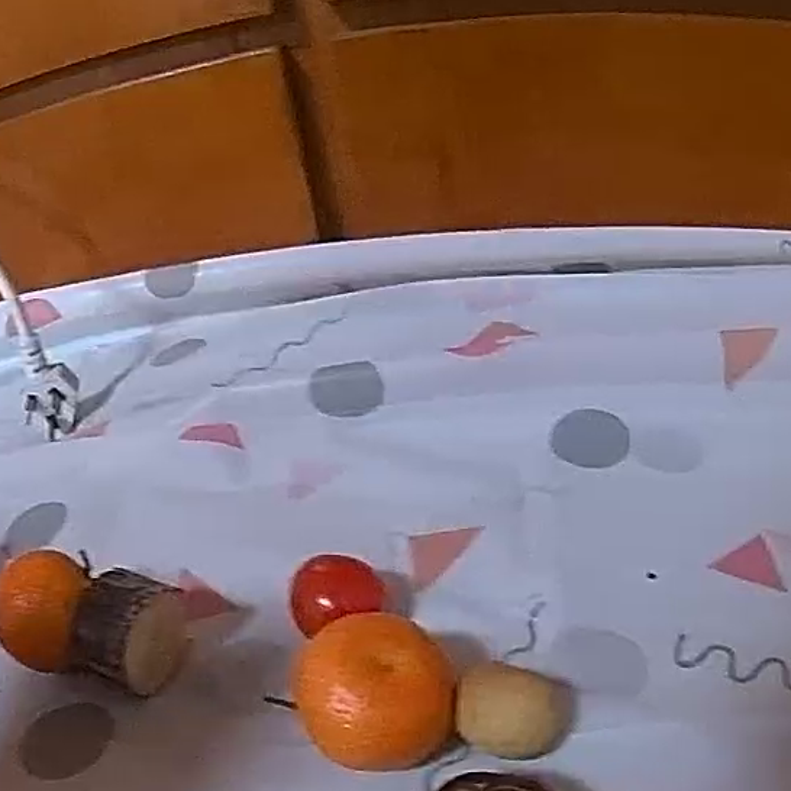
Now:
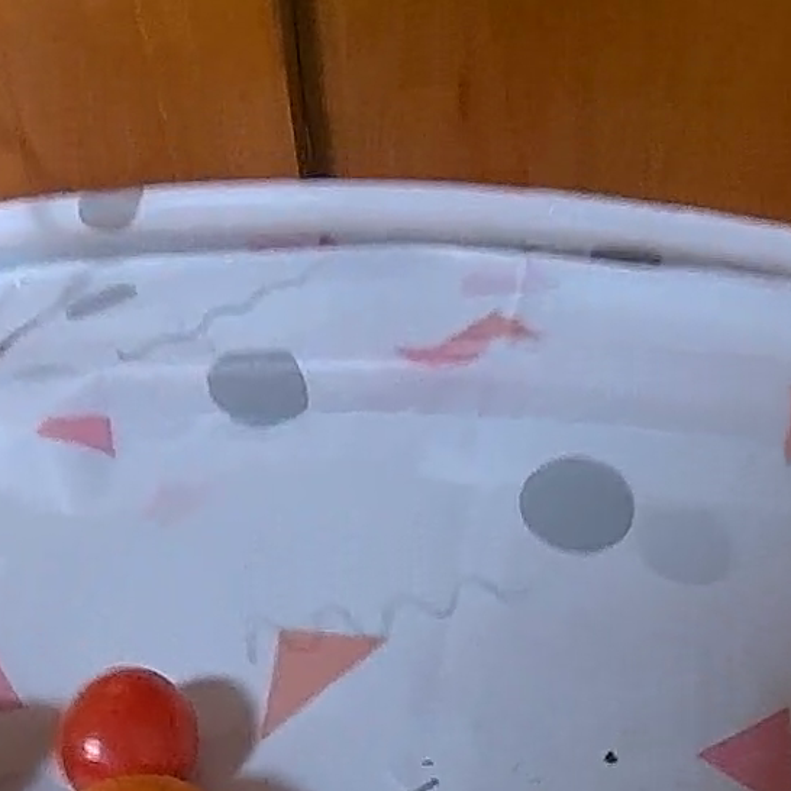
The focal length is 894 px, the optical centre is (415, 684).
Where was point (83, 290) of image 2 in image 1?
[158, 346]
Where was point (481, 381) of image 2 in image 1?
[507, 363]
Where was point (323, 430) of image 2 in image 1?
[399, 414]
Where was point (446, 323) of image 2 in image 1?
[465, 331]
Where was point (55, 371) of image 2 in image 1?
[165, 402]
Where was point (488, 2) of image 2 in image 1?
[453, 86]
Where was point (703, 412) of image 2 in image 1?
[664, 362]
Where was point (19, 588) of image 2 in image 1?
[201, 540]
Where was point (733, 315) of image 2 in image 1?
[672, 298]
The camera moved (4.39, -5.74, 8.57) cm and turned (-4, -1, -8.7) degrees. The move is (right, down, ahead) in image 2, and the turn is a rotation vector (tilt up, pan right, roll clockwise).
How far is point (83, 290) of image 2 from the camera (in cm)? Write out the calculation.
In image 1: (158, 346)
Lens distortion: too large to triangulate
Estimated depth ~ 33.8 cm
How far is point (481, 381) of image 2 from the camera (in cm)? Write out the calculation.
In image 1: (507, 363)
Lens distortion: too large to triangulate
Estimated depth ~ 24.1 cm
